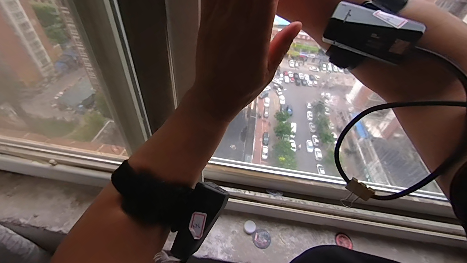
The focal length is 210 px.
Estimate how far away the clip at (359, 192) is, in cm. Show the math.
Edge pixels: (363, 183), (347, 207)
Actual size ~ 3.2 cm
Size in pixels = sqrt((363 - 347)**2 + (207 - 183)**2) = 29 px
Distance = focal length * actual size / size in pixels = 210 * 3.2 / 29 = 23.2 cm
